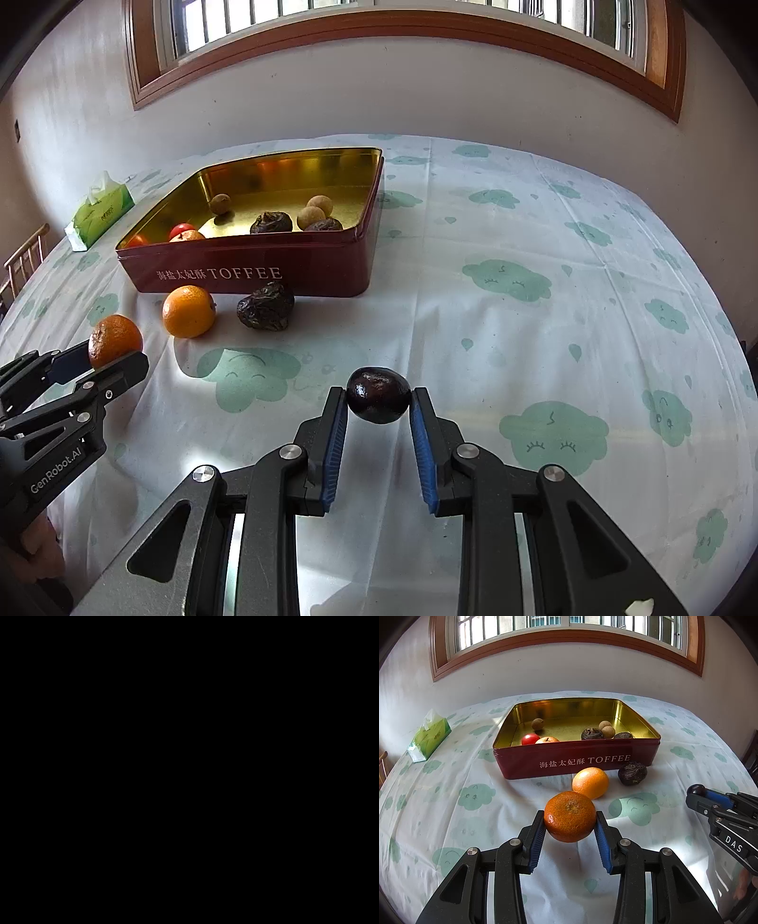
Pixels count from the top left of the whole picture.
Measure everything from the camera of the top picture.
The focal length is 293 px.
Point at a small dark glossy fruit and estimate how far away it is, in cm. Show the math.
Location: (378, 394)
Opposite edges: (346, 395), (411, 395)
Size in the image = 411 - 346 = 65 px
Physical size ≈ 2.6 cm
Depth = focal length × physical size / size in the image = 293 × 2.6 / 65 = 11.7 cm
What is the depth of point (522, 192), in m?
0.312
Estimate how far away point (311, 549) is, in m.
0.099
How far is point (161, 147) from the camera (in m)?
0.634
